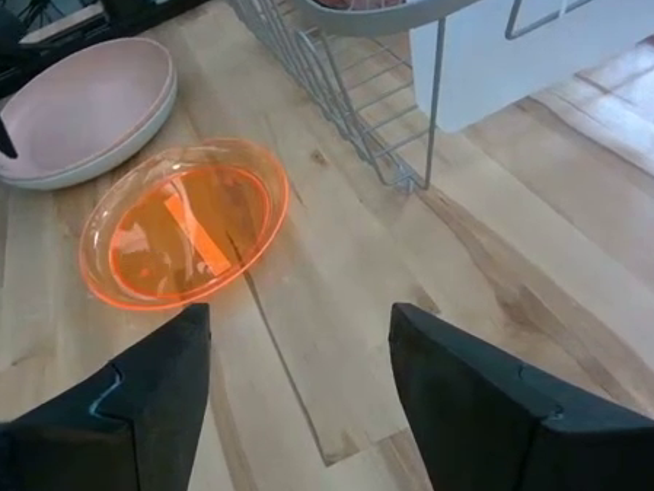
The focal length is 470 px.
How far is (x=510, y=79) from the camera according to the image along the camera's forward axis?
9.48 inches

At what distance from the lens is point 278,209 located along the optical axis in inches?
12.69

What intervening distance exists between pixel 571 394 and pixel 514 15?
0.577ft

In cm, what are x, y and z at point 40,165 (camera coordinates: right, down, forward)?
(-27.2, -7.6, 42.0)

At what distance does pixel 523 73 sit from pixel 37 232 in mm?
362

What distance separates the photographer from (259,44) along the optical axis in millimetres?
479

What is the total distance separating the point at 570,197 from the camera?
0.930 feet

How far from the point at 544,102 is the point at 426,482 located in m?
0.259

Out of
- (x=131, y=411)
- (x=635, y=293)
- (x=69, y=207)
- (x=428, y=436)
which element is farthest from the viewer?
(x=69, y=207)

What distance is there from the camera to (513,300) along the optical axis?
0.819 feet

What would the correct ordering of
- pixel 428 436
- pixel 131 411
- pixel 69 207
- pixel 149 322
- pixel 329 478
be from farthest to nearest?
pixel 69 207
pixel 149 322
pixel 329 478
pixel 428 436
pixel 131 411

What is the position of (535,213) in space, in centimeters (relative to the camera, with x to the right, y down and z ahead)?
(11.6, -1.8, 28.1)

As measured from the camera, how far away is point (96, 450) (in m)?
0.047

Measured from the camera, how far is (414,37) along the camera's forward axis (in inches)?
7.99

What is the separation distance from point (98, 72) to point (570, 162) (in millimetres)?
470

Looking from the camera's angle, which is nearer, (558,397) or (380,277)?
(558,397)

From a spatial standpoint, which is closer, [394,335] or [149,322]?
[394,335]

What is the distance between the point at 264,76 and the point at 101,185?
179 mm

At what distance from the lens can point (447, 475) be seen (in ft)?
0.275

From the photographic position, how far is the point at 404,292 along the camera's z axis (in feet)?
0.870

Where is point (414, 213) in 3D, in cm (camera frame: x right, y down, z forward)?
(5.2, -2.0, 29.8)

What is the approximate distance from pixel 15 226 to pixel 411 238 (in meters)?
0.327

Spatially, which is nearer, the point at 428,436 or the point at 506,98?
the point at 428,436
